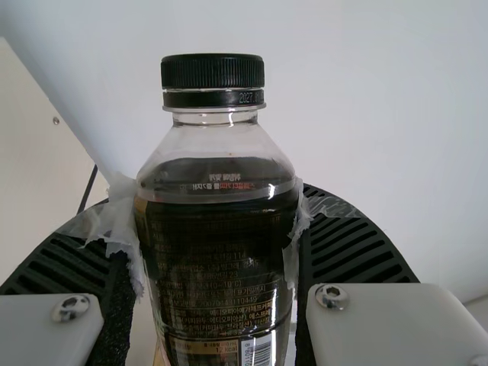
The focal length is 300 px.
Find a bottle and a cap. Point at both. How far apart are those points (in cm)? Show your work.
Bottle: at (216, 201), depth ~ 8.9 cm
Cap: at (192, 78), depth ~ 9.4 cm
Offset in the image plane ~ 3.9 cm
Depth offset = 9.4 - 8.9 = 0.5 cm
Straight-line distance = sqrt(offset in the image plane**2 + depth offset**2) = sqrt(3.9**2 + 0.5**2) = 3.9 cm
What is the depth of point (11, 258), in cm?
47.5
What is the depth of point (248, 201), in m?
0.090
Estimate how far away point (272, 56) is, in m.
0.510
